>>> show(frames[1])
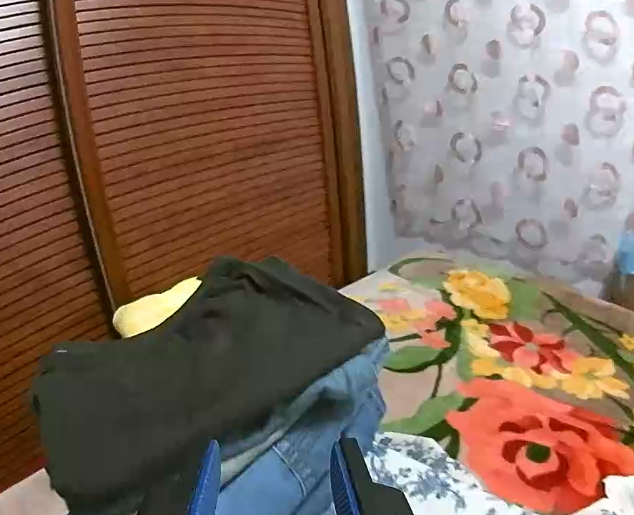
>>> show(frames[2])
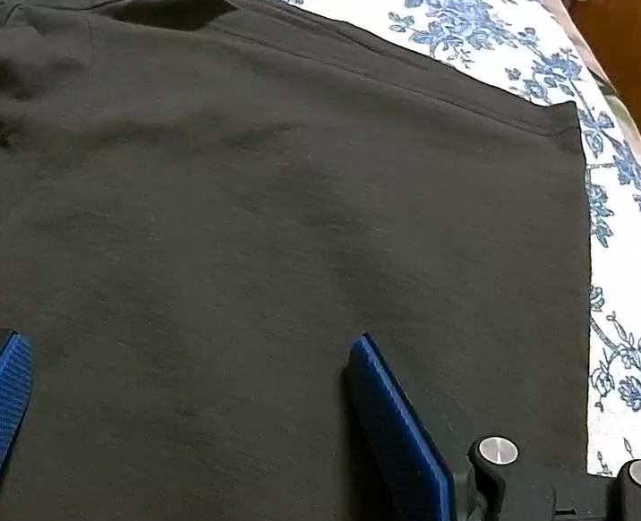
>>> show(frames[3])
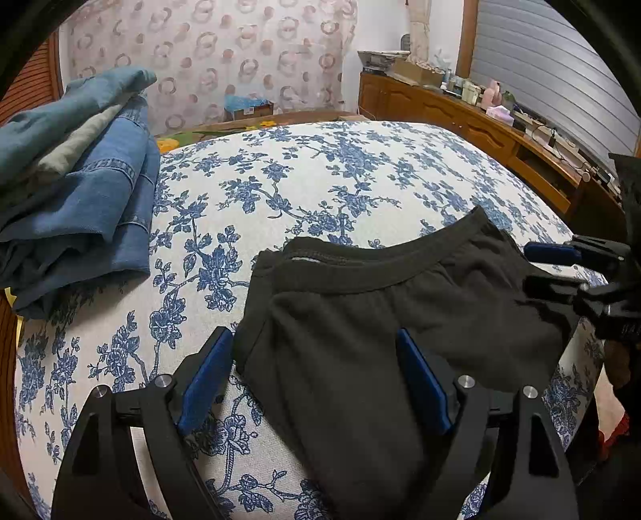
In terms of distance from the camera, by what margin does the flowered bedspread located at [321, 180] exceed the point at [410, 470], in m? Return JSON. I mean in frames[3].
{"result_m": 0.15}
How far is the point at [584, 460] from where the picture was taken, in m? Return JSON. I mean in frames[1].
{"result_m": 0.62}
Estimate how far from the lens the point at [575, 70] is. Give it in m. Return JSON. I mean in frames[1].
{"result_m": 1.50}
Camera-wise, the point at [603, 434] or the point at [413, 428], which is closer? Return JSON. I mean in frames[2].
{"result": "point at [413, 428]"}
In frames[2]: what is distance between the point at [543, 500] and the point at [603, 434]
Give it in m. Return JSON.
{"result_m": 0.09}
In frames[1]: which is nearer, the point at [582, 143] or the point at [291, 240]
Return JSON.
{"result": "point at [291, 240]"}
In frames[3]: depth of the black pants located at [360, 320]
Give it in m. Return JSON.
{"result_m": 0.12}
